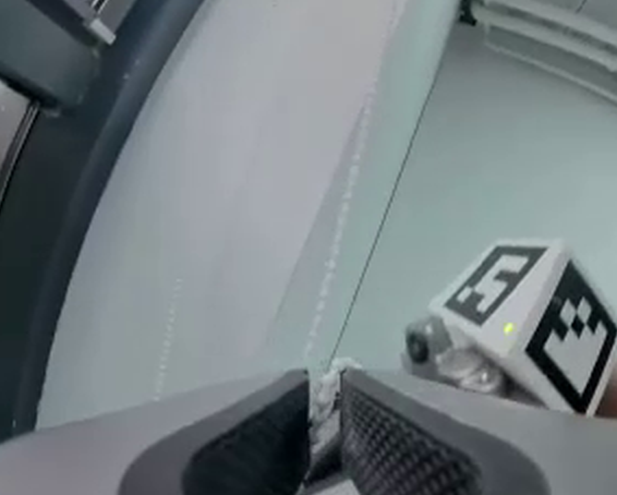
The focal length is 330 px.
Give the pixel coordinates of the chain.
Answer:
(363, 142)

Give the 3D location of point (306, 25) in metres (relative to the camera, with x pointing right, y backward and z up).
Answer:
(-0.005, -0.279, 0.217)

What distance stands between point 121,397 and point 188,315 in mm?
122

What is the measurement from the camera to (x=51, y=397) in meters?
0.320

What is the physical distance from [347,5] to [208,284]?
11.64 inches

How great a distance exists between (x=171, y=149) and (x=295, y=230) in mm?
153

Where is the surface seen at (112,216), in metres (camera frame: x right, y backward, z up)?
(-0.201, -0.312, 0.028)

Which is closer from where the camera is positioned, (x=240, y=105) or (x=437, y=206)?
(x=240, y=105)

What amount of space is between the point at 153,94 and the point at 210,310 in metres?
0.233

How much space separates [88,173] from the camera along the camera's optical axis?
0.953 feet

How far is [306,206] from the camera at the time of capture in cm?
26.4

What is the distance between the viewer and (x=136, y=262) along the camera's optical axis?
301mm

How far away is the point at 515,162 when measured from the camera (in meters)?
1.594

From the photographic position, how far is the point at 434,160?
1.678 meters

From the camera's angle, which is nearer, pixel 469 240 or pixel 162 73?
pixel 162 73

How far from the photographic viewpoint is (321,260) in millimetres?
288

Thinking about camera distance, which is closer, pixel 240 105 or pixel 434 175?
pixel 240 105

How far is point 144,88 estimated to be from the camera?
1.003 ft
